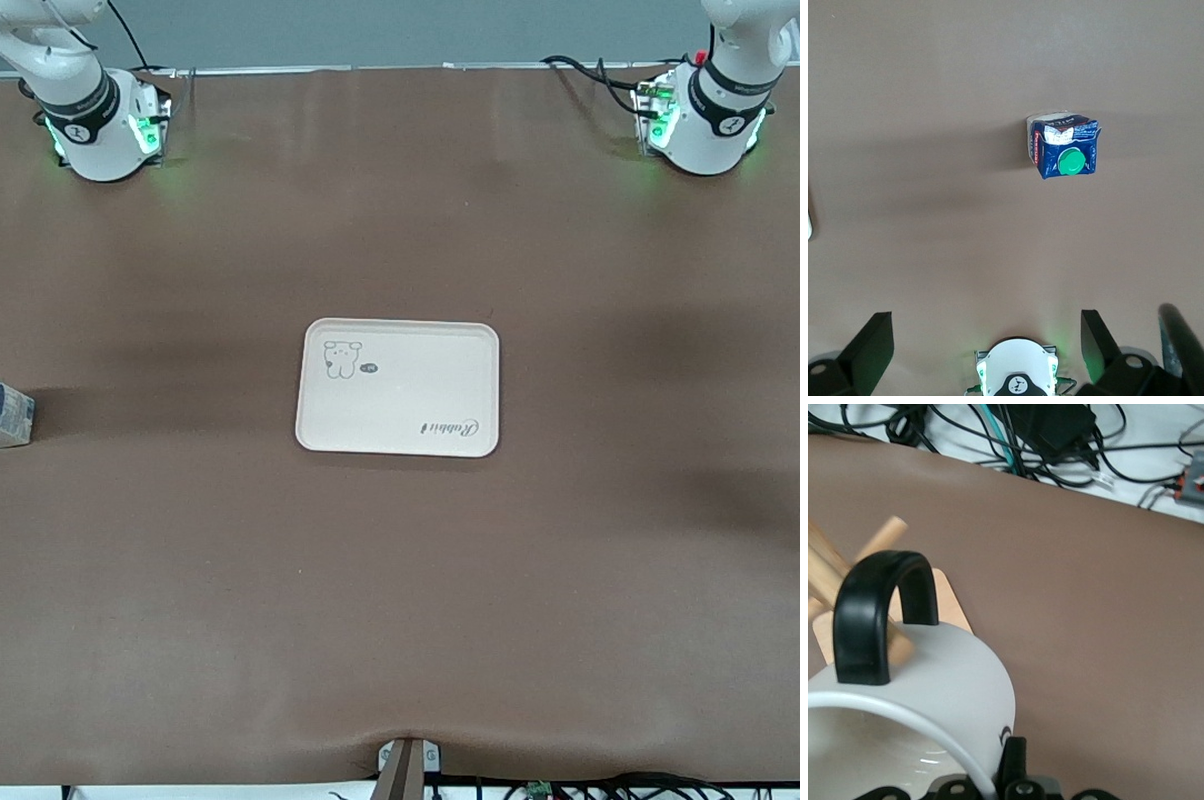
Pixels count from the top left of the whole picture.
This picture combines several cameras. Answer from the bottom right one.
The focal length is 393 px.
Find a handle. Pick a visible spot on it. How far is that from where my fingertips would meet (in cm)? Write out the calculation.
Where the fingertips would meet: pixel (1001, 773), depth: about 16.4 cm
Handle: pixel (873, 613), depth: about 11.0 cm
Ahead = object depth - fingertip depth = 11.0 - 16.4 = -5.4 cm
Right of the fingertips: about -3.3 cm
Down from the fingertips: about -6.6 cm
Straight-line distance = sqrt(ahead^2 + right^2 + down^2) = sqrt((-5.4)^2 + (-3.3)^2 + (-6.6)^2) = 9.1 cm
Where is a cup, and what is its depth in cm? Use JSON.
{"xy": [917, 707], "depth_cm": 11.2}
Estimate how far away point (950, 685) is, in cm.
13.2
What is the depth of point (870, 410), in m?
0.537
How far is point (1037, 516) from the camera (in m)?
0.511
